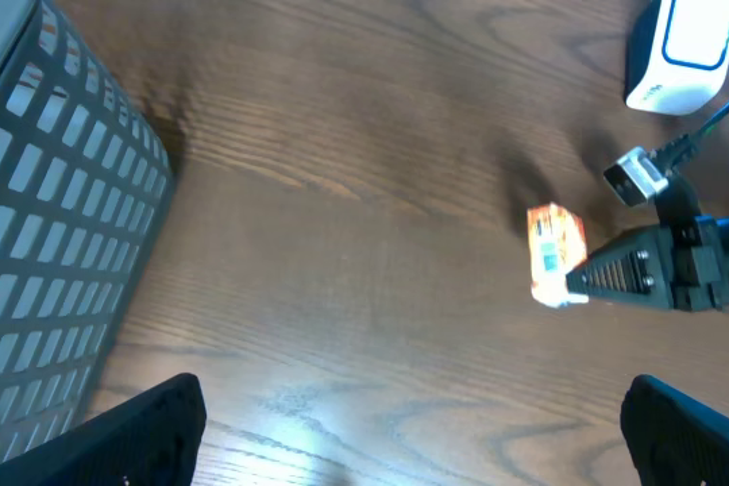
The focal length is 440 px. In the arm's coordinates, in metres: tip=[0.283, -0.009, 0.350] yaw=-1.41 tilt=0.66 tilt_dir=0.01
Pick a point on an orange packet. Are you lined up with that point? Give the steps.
Orange packet: at (558, 235)
Spot straight below the gripper: (368, 344)
Gap right in the picture ≈ 0.149 m
Gap up in the picture ≈ 0.091 m
Picture right, in the arm's axes = (cos(yaw), sin(yaw)) = (cos(-1.41), sin(-1.41)) = (0.160, -0.987)
Picture up, in the arm's axes = (-sin(yaw), cos(yaw)) = (0.987, 0.160)
Move = gap right × picture right + gap up × picture up = 0.149 × (0.160, -0.987) + 0.091 × (0.987, 0.160) = (0.114, -0.133) m
New position = tip + move = (0.283, -0.009) + (0.114, -0.133) = (0.397, -0.142) m
Length of the move = √(0.114² + (-0.133)²) = 0.175 m
Lined up (within 0.02 m)? 0.175 ≥ 0.02, so no
